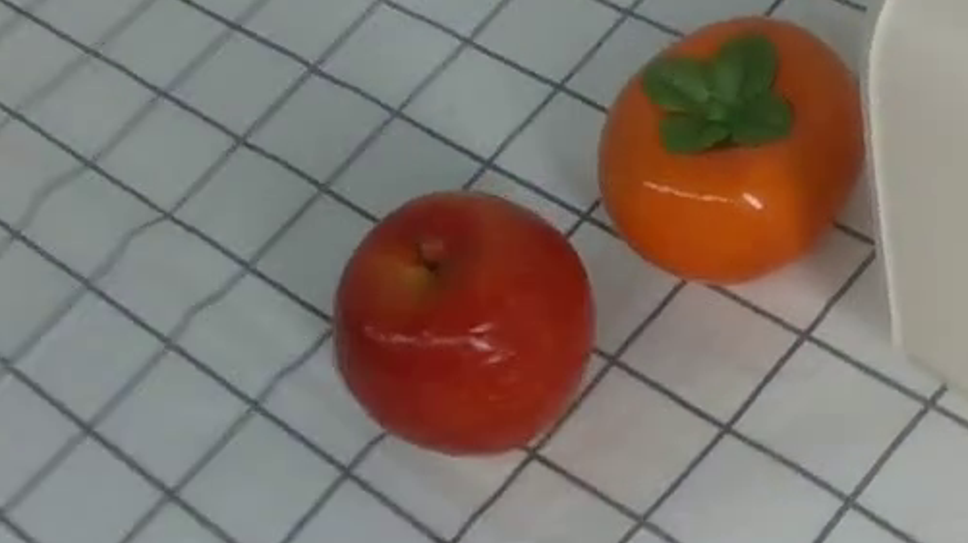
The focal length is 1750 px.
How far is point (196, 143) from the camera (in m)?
0.680
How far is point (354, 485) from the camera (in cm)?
57.1
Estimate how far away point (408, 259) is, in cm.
52.4
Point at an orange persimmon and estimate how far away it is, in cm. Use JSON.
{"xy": [733, 140], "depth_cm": 53.4}
